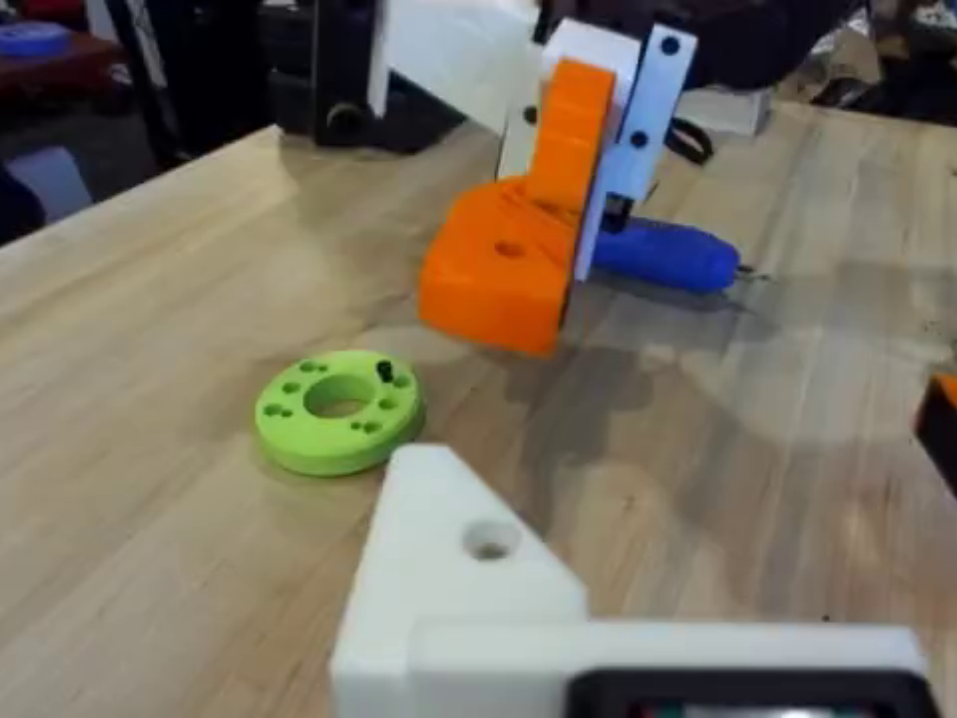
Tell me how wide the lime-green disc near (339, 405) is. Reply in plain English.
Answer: The lime-green disc near (339, 405) has a width of 3.4 inches.
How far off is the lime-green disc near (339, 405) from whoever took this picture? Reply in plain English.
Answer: The picture puts the lime-green disc near (339, 405) at a depth of 16.6 inches.
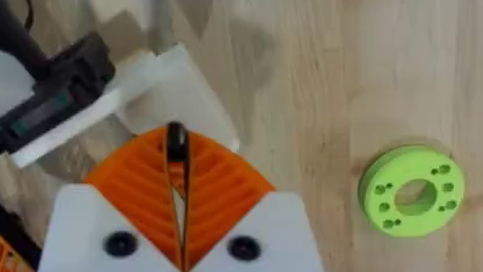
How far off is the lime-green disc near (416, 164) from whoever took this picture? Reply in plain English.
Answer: The picture puts the lime-green disc near (416, 164) at a depth of 15.3 inches.
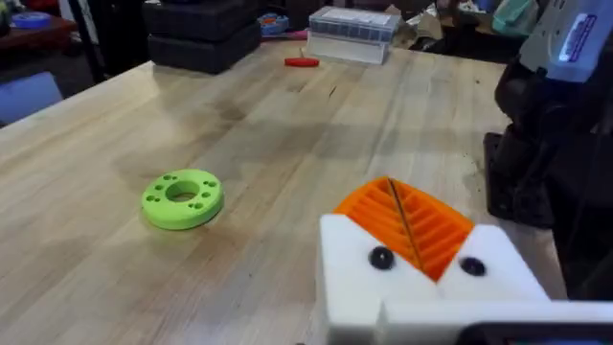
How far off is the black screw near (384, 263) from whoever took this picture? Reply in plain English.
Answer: The picture puts the black screw near (384, 263) at a depth of 4.3 inches.
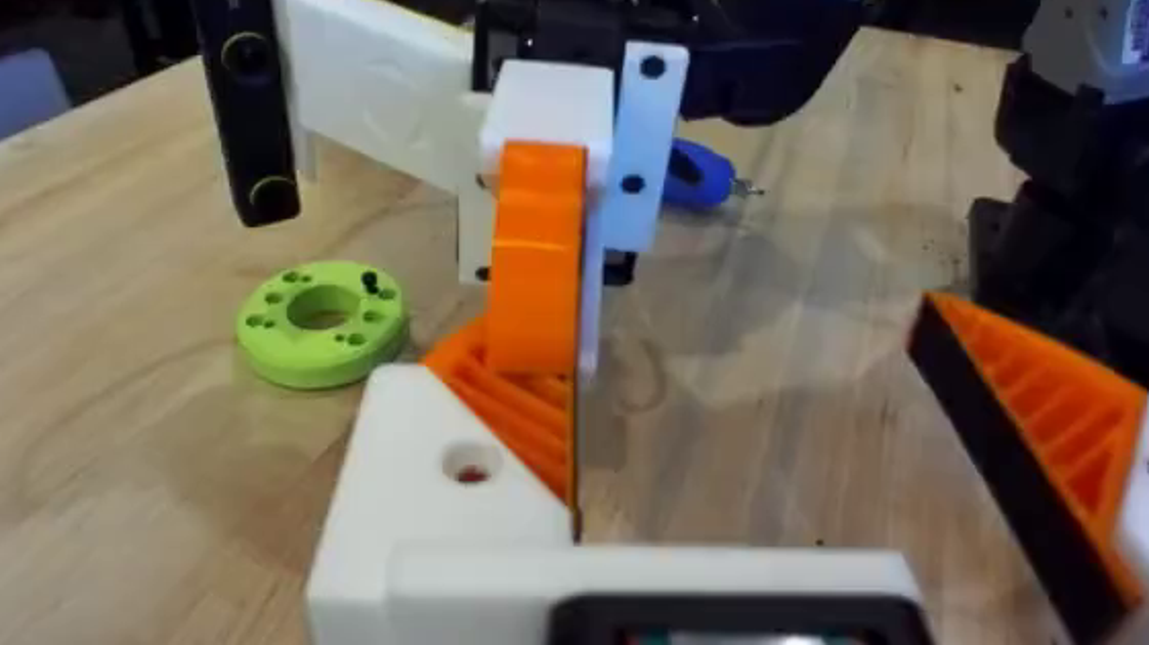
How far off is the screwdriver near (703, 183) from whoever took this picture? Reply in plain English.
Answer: The picture puts the screwdriver near (703, 183) at a depth of 20.2 inches.
